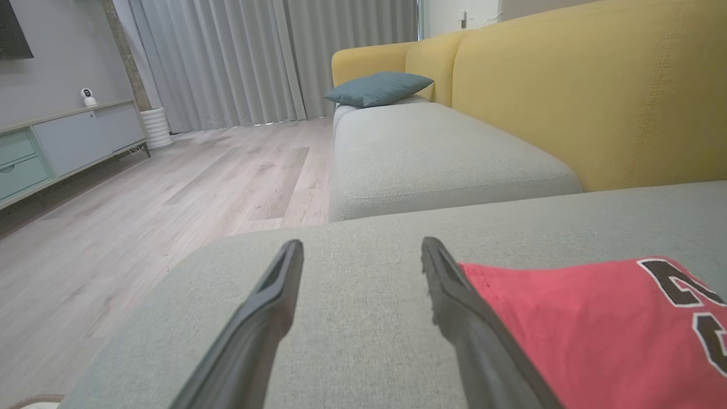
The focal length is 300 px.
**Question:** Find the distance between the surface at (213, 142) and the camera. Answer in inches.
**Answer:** Around 120.5in

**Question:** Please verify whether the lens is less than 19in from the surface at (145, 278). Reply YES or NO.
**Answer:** NO

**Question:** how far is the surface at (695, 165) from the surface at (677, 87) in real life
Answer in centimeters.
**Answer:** Around 17.3cm

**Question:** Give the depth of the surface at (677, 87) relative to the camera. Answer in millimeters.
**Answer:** Around 525mm

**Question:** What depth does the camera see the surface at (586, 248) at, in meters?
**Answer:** Around 0.332m

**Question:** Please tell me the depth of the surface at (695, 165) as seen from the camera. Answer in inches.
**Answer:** Around 22.7in

